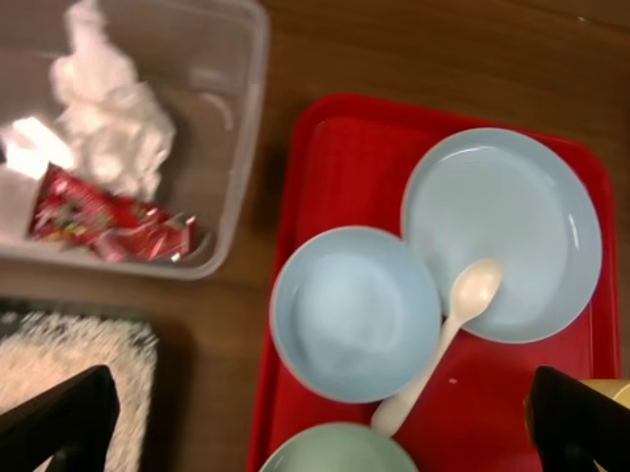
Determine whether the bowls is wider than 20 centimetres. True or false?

False

